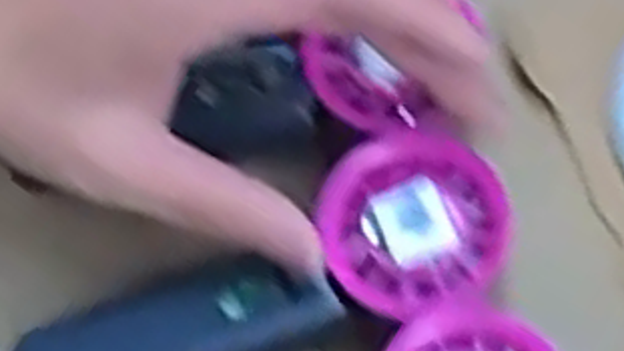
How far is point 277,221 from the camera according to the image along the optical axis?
365 mm

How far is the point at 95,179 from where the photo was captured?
36.4 centimetres

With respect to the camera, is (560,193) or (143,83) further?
(560,193)

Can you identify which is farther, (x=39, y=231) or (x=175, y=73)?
(x=39, y=231)

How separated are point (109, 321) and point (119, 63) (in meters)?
0.087

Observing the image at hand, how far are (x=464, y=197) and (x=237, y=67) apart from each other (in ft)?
0.284

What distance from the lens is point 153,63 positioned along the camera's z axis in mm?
353

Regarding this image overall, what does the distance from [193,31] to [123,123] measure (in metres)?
0.033

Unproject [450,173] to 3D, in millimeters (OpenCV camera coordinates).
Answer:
(42, -1, 396)

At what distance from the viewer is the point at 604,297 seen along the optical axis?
0.438 meters

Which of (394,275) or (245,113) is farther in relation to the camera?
(245,113)

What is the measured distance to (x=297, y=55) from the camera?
1.372ft

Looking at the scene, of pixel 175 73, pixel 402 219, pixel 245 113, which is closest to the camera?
pixel 175 73

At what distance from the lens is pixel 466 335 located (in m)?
0.377

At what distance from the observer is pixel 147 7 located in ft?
1.157

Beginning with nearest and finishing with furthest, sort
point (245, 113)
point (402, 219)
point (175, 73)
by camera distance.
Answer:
1. point (175, 73)
2. point (402, 219)
3. point (245, 113)

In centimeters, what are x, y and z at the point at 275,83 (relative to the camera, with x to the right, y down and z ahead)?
(-1.2, -3.0, 42.0)

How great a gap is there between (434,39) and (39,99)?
0.109 m

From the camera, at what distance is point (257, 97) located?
42.6 centimetres

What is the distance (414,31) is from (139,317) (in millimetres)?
125

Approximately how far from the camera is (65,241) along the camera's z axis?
0.459 meters

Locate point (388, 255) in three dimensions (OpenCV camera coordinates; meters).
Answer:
(0.023, 0.024, 0.388)

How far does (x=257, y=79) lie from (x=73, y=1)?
3.05 inches
